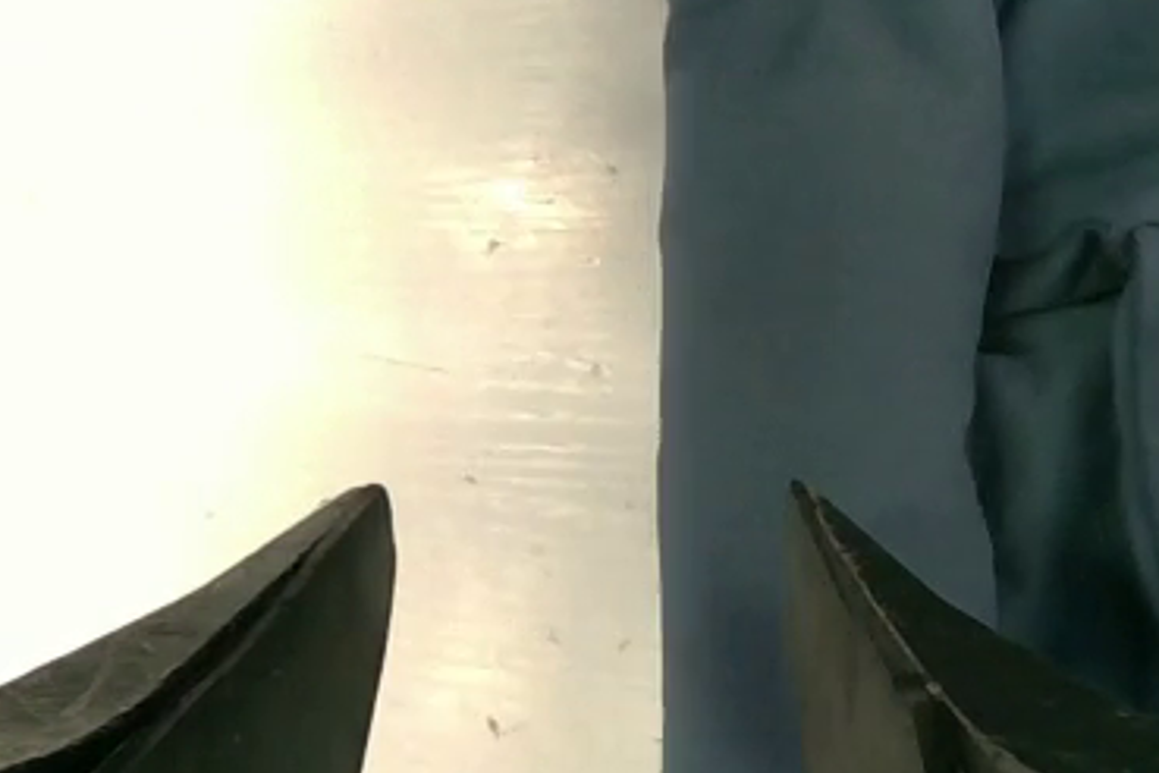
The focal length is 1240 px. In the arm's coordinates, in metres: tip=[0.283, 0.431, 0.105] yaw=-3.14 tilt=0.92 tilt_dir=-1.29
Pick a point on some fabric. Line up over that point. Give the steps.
Fabric: pixel (1135, 224)
Spot straight below the gripper: (688, 494)
Gap right in the image ~ 0.064 m
Gap up in the image ~ 0.042 m
Image right, in the arm's axes = (cos(yaw), sin(yaw)) = (cos(-3.14), sin(-3.14)) = (-1.000, -0.002)
Image up, in the arm's axes = (-sin(yaw), cos(yaw)) = (0.002, -1.000)
Move = gap right * image right + gap up * image up = 0.064 * (-1.000, -0.002) + 0.042 * (0.002, -1.000) = (-0.064, -0.042) m
Goal = tip + move = (0.283, 0.431) + (-0.064, -0.042) = (0.219, 0.389) m
Distance to move = sqrt((-0.064)**2 + (-0.042)**2) = 0.077 m
Already lined up (within 0.02 m)? 0.077 >= 0.02, so no
